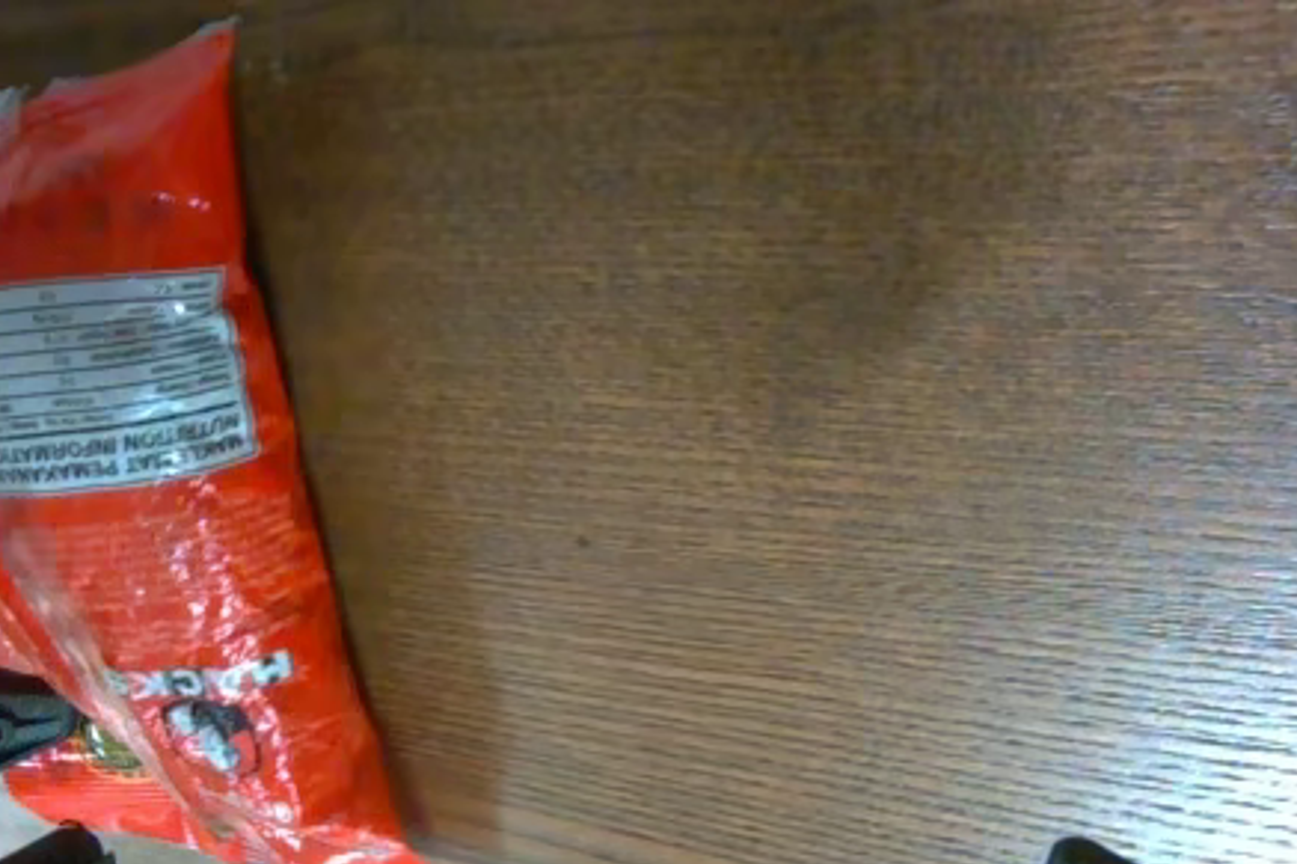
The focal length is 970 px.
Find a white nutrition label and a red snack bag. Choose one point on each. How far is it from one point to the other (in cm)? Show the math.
White nutrition label: pixel (87, 366), depth ≈ 15.0 cm
Red snack bag: pixel (1, 298), depth ≈ 14.7 cm
Gap across the image ≈ 1.5 cm
Depth gap = 15.0 - 14.7 = 0.3 cm
Total distance = √(gap across the image² + depth gap²) = √(1.5² + 0.3²) = 1.5 cm
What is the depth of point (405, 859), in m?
0.199
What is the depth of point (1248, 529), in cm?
12.6
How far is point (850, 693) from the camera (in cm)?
15.5
